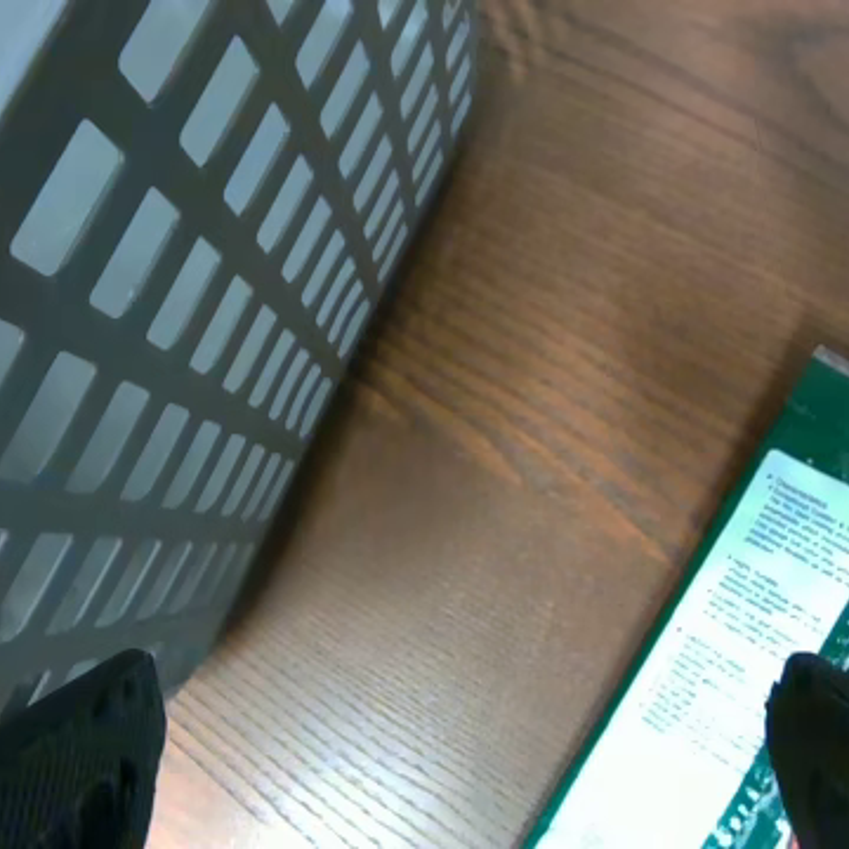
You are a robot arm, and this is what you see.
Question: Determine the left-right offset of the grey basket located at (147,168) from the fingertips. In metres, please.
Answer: Left: 0.063 m

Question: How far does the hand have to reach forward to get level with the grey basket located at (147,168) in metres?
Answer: 0.092 m

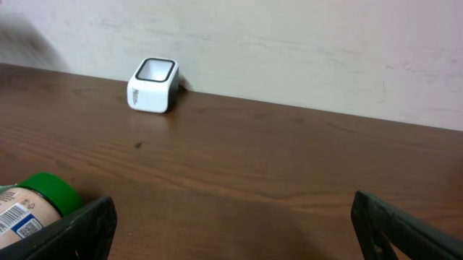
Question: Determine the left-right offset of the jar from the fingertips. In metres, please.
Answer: Left: 0.174 m

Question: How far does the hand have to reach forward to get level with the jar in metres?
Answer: 0.091 m

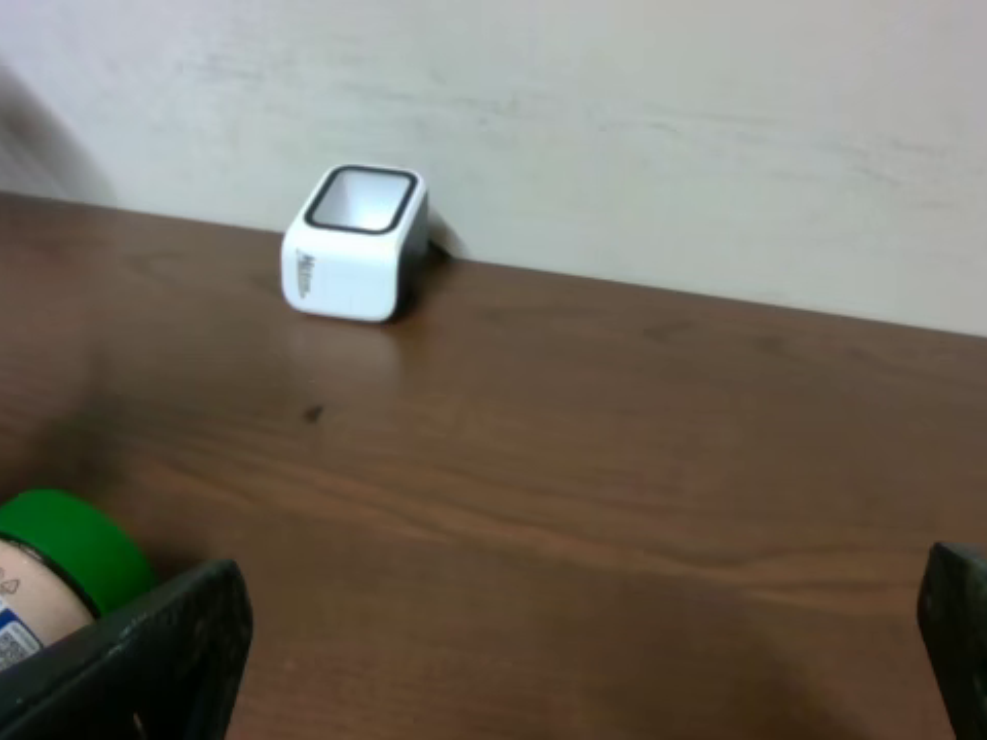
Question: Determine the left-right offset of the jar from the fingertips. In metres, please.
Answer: Left: 0.173 m

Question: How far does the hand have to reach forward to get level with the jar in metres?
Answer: 0.095 m

